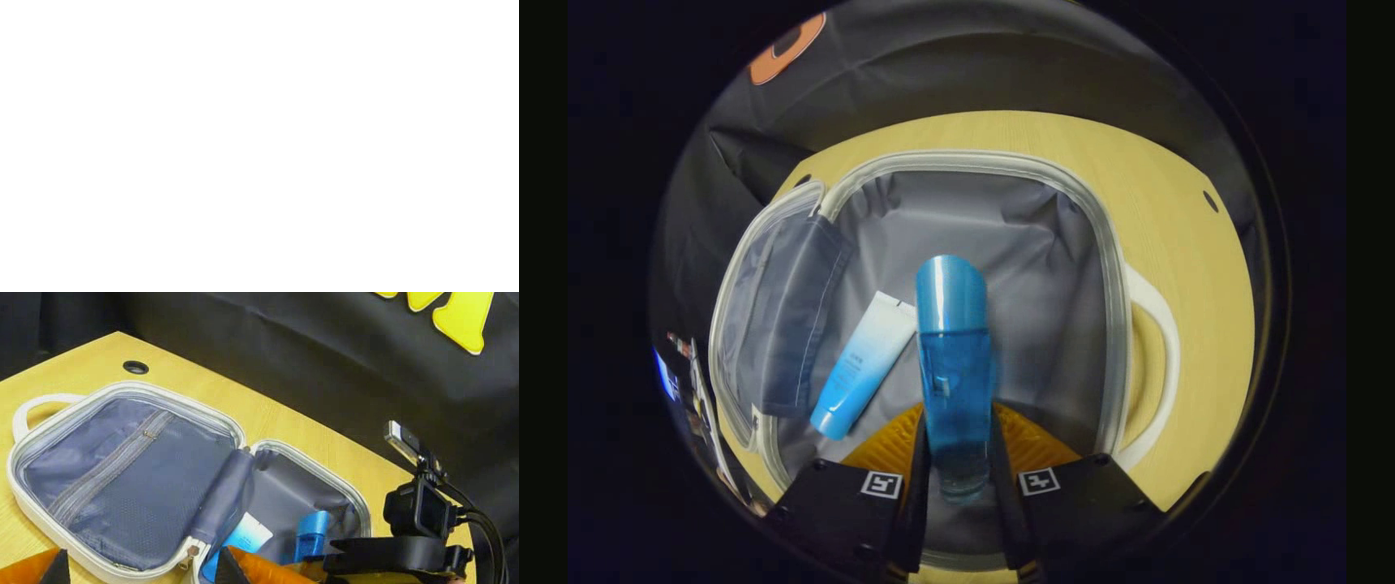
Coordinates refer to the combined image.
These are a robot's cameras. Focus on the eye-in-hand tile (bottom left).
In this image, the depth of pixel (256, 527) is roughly 14.9 inches.
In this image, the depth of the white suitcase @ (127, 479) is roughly 11.3 inches.
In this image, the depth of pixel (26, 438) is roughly 9.1 inches.
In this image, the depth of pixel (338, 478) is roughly 17.9 inches.
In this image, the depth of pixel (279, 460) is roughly 17.6 inches.
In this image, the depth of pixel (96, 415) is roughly 12.9 inches.
